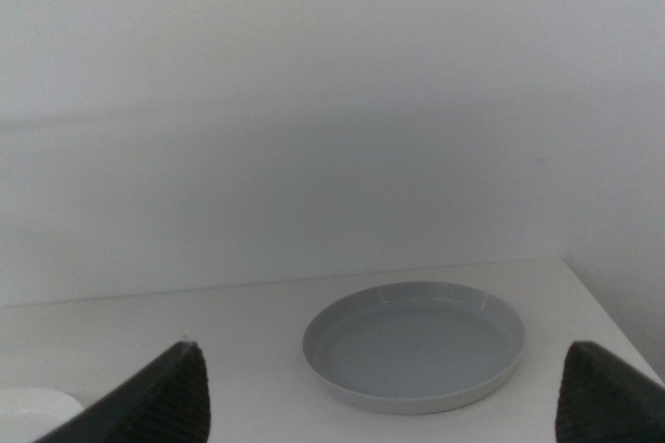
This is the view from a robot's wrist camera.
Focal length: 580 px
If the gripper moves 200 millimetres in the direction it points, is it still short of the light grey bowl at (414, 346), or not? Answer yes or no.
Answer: Yes.
